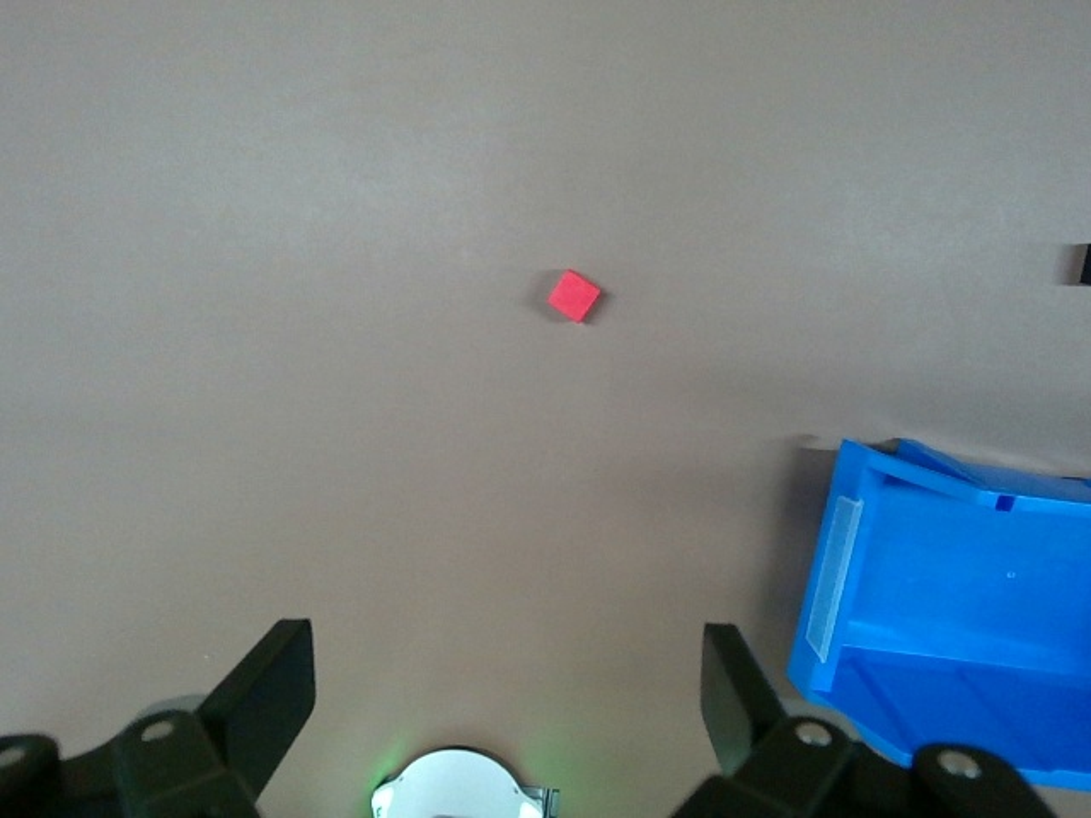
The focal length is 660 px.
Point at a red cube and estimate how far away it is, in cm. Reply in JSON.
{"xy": [575, 295], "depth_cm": 56.4}
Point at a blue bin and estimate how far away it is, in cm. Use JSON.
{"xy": [955, 616], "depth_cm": 64.5}
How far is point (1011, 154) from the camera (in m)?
0.548
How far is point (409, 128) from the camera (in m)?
0.564
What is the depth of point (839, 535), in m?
0.581
